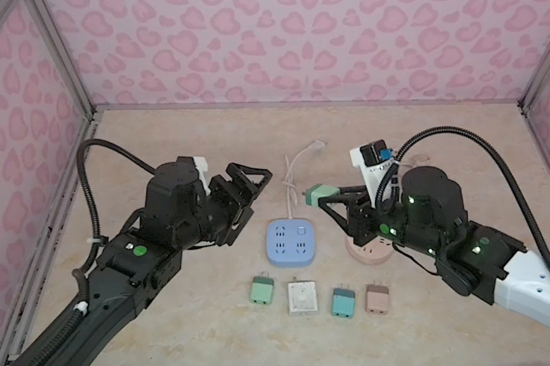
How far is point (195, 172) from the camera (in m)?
0.605
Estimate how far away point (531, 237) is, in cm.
55.4
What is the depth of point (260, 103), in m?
1.268
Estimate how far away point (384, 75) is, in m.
1.201
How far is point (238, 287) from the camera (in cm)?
91.4
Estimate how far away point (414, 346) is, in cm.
84.7
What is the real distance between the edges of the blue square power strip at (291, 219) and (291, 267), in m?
0.098
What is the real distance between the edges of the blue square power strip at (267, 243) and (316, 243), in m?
0.100
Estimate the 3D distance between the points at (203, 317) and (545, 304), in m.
0.604
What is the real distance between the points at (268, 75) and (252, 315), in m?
0.596
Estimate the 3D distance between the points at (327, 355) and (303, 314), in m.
0.082
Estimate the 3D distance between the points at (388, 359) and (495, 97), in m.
0.778
